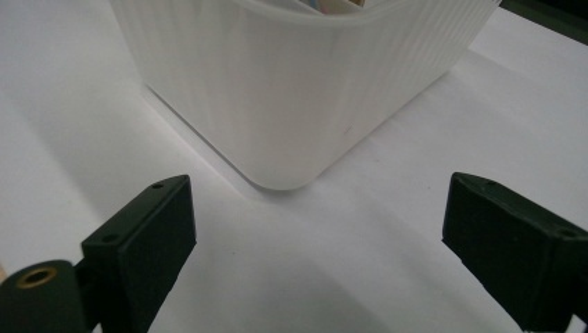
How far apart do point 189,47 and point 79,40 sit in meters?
0.146

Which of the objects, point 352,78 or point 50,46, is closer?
point 352,78

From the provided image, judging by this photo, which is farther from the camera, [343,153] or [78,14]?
[78,14]

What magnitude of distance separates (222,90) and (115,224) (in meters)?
0.064

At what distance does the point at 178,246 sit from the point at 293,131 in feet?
0.181

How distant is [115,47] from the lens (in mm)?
205

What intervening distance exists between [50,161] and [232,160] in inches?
3.45

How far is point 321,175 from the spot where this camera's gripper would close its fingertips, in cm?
5.5

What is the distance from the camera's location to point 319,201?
15.6 centimetres

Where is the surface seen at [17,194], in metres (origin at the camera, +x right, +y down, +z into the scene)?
(-0.122, 0.012, 0.132)

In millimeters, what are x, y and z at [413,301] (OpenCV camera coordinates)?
(54, 60, 133)

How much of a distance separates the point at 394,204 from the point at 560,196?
0.380 ft

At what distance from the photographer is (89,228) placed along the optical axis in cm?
12.9

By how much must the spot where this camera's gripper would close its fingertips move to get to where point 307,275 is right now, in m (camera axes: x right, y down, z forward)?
(-0.003, 0.039, 0.020)

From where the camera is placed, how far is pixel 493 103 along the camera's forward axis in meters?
0.237

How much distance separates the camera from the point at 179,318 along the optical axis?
0.373 ft

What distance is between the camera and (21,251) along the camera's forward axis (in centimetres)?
11.9

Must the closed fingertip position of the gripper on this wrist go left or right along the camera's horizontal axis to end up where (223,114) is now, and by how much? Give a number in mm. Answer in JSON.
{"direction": "left", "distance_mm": 38}

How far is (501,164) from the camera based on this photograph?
196 mm

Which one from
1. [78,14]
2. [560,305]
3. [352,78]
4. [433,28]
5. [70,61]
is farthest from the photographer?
[78,14]

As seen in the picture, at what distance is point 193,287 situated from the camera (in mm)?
121

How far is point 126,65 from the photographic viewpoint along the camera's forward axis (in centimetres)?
19.6

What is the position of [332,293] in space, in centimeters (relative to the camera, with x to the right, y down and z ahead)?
(1.7, 5.4, 12.9)

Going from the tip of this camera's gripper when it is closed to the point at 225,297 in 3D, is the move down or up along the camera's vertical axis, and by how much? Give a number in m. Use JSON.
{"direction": "down", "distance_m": 0.044}

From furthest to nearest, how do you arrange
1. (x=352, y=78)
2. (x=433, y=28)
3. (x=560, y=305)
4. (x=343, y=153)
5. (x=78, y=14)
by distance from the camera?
(x=78, y=14) → (x=343, y=153) → (x=433, y=28) → (x=352, y=78) → (x=560, y=305)

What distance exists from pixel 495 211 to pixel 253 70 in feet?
0.257

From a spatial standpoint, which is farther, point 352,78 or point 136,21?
point 136,21
